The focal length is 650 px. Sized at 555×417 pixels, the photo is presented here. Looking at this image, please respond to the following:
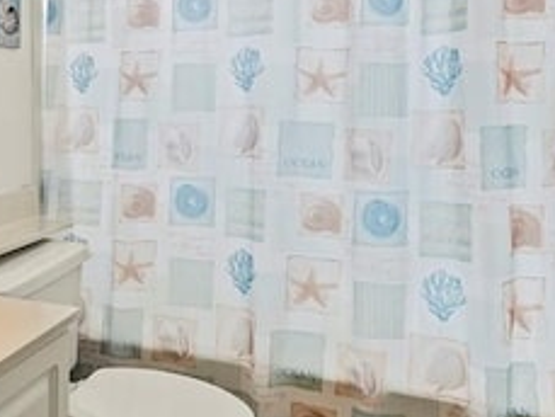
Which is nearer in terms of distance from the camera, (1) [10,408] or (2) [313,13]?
(1) [10,408]

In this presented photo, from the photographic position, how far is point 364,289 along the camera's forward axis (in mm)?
2065

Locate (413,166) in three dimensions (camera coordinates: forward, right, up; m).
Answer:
(1.99, 0.34, 0.13)

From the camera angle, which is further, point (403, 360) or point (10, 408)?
point (403, 360)

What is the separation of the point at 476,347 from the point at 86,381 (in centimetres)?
106

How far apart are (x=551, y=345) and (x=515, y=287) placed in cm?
17

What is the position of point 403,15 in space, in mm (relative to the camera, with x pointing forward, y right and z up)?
(1938, 331, 544)

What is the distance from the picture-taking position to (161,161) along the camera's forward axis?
2.07 metres

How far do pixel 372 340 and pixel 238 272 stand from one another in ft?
1.32

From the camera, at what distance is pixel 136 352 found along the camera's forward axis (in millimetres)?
2179

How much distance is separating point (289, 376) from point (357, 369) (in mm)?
194

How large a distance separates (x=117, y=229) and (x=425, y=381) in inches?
37.9

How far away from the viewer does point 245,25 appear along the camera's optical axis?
1972 mm

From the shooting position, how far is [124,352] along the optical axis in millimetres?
2186

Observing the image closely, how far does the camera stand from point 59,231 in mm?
1946

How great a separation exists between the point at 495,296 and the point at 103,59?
129cm

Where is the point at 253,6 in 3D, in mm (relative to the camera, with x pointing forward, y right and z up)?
(1962, -74, 608)

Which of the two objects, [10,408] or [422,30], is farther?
[422,30]

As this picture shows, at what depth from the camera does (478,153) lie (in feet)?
6.47

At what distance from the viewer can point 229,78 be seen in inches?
78.7

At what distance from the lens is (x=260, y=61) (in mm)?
1981
